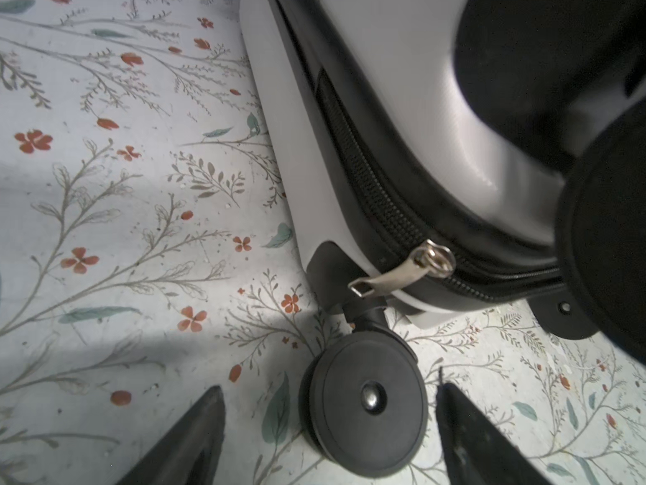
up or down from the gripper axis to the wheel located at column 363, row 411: down
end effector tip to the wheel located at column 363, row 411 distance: 1.6 inches
